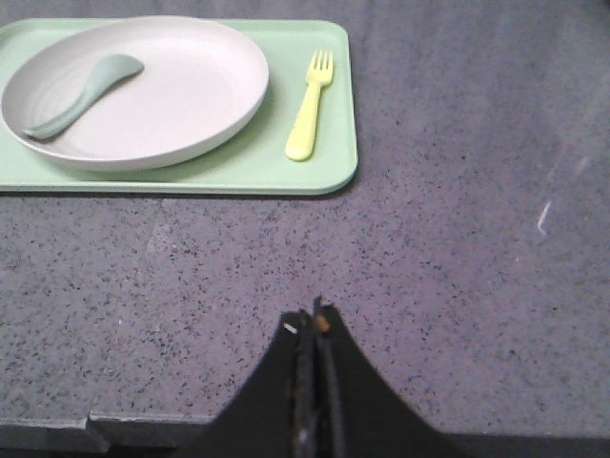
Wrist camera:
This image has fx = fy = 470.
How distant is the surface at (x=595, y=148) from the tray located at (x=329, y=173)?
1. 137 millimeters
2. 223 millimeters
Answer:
2
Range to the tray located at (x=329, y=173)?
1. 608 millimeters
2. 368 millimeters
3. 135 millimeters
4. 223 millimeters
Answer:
2
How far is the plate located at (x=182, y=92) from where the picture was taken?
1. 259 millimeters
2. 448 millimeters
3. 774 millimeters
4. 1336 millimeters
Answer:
2
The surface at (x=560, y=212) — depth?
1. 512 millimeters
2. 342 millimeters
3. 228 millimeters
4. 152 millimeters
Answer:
2
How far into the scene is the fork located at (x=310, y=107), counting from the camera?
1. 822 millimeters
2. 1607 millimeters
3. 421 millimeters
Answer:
3
